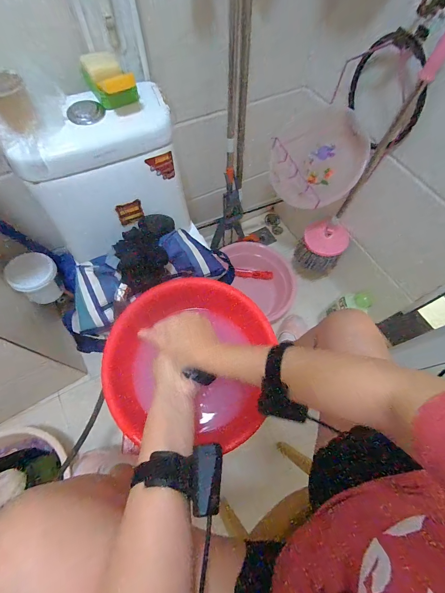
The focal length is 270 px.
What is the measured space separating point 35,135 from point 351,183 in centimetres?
82.8

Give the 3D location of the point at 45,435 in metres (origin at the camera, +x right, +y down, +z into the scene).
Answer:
(-0.529, 0.416, 0.795)

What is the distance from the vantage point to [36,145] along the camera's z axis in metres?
0.469

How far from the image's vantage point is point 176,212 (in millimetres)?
770

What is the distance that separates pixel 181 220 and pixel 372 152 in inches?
22.67

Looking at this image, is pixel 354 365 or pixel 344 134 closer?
pixel 354 365

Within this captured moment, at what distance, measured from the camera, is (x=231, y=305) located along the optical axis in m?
0.547

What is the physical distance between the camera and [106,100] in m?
0.519

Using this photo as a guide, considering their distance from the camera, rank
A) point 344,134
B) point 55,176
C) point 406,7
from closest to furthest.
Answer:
point 55,176 < point 406,7 < point 344,134

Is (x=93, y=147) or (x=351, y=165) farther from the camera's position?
(x=351, y=165)

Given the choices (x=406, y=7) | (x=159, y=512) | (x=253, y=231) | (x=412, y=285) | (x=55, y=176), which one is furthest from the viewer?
(x=253, y=231)

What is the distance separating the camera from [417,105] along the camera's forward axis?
2.024 feet

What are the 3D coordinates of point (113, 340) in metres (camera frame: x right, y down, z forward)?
(-0.206, 0.084, 0.503)

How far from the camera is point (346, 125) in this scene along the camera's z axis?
80.9 centimetres

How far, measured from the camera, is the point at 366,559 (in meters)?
0.257

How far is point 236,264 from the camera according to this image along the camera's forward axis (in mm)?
1162

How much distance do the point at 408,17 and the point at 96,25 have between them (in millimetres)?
658

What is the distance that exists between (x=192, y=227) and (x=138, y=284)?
1.071 ft

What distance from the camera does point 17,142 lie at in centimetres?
46.1

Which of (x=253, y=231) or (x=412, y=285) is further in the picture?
(x=253, y=231)

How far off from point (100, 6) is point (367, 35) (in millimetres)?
634

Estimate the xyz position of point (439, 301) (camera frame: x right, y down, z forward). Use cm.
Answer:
(98.8, 2.5, 121.3)

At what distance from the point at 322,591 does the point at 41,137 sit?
0.751m
